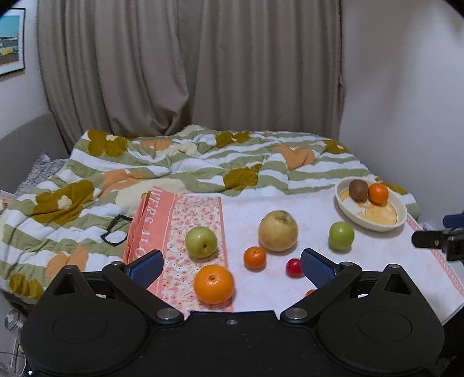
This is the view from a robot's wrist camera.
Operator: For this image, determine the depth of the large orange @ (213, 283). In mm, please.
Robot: 274 millimetres.
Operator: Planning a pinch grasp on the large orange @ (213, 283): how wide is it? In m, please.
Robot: 0.06 metres.
